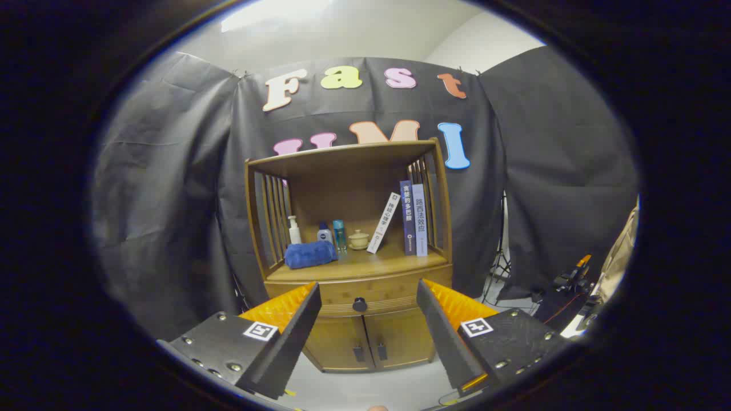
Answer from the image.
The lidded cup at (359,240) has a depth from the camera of 0.72 meters.
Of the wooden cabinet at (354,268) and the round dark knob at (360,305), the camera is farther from the wooden cabinet.
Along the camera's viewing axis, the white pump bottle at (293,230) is 0.69 meters out.
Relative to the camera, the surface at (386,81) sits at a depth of 0.85 meters.
